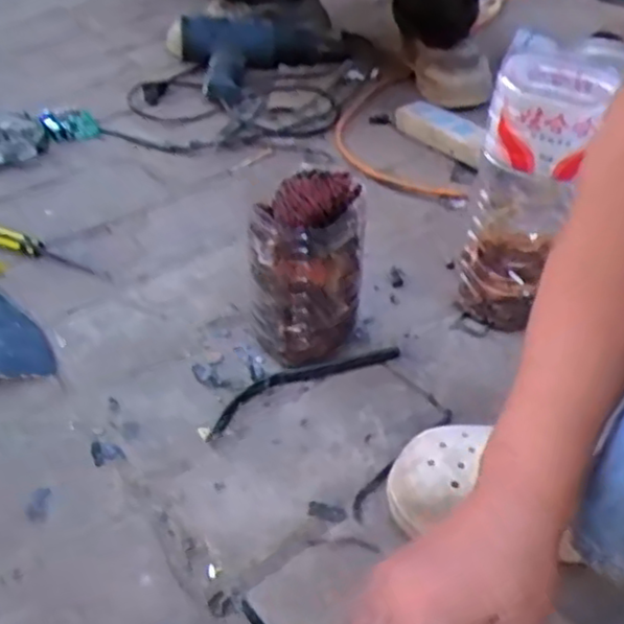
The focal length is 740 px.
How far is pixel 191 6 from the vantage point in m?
1.870

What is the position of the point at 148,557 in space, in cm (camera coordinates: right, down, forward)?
(-11.9, 17.9, 53.8)

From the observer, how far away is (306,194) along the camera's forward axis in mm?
601

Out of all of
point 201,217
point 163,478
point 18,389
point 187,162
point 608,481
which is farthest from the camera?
point 187,162

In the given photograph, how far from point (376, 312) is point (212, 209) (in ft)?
0.910

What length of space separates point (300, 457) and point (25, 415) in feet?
0.810

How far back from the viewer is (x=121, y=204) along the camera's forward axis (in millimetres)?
947

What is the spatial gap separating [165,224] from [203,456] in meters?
0.370

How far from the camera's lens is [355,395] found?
2.089 feet

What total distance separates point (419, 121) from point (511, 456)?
0.723 meters

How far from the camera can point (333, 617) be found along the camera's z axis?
49.5cm

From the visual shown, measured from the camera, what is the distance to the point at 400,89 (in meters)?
1.134

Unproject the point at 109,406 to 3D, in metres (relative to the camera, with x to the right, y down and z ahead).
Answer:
(-0.178, 0.083, 0.650)

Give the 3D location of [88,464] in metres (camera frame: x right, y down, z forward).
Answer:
(-0.183, 0.125, 0.606)

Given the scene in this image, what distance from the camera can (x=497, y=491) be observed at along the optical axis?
0.356m

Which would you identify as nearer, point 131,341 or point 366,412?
point 366,412

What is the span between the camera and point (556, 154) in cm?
58.8

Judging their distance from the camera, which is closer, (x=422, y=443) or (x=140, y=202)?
(x=422, y=443)

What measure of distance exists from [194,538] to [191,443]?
0.325 ft

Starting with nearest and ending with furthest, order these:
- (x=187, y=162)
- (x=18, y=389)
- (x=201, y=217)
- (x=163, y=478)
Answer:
(x=163, y=478)
(x=18, y=389)
(x=201, y=217)
(x=187, y=162)

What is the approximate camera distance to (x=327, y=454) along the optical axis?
598 millimetres

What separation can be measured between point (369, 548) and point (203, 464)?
15.6 cm
